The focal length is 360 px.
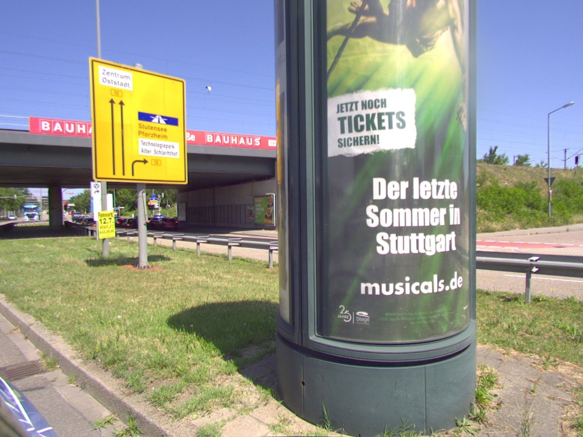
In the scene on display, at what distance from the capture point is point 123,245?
18.6 m

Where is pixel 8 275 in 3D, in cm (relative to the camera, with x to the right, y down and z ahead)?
(-647, 127, 857)

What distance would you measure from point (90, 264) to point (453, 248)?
11.1m

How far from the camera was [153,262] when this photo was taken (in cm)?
1163

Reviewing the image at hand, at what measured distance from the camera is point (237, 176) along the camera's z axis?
33.2 meters

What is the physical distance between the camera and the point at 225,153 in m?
28.9

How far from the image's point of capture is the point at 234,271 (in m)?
9.01

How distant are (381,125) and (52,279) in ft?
27.3

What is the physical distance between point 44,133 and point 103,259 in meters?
16.7

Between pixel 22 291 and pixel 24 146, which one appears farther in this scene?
pixel 24 146

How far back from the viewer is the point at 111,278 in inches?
332

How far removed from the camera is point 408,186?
205 centimetres

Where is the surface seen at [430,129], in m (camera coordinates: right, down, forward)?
(0.83, -0.51, 2.13)

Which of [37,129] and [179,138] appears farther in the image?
[37,129]

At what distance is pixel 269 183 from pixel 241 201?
591cm

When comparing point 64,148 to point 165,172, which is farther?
point 64,148

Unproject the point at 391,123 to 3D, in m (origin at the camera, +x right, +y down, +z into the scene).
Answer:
(0.59, -0.55, 2.12)

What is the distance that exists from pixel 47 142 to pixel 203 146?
9871 mm

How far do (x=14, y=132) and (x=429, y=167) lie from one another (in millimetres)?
29223

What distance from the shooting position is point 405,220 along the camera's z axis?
2.11 meters

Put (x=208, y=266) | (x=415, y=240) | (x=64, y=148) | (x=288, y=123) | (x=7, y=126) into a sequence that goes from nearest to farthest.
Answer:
(x=415, y=240)
(x=288, y=123)
(x=208, y=266)
(x=7, y=126)
(x=64, y=148)

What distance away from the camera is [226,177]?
112 ft

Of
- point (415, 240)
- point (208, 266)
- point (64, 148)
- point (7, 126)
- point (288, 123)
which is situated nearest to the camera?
point (415, 240)
